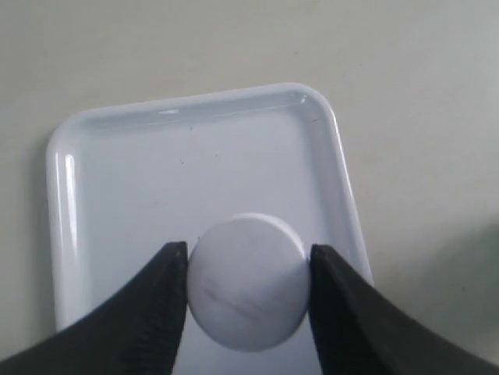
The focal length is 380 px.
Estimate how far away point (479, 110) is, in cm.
27.3
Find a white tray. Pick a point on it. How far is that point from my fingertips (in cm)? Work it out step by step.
Where the fingertips would meet: at (253, 272), depth ≈ 12.0 cm
White tray: at (143, 175), depth ≈ 27.9 cm
Ahead = object depth − fingertip depth = 27.9 − 12.0 = 15.9 cm
Right of the fingertips ≈ -7.8 cm
Down from the fingertips ≈ -2.8 cm
Distance = √(ahead² + right² + down²) = √(15.9² + (-7.8)² + (-2.8)²) = 17.9 cm
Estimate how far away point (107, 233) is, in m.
0.269
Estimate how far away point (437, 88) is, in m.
0.277
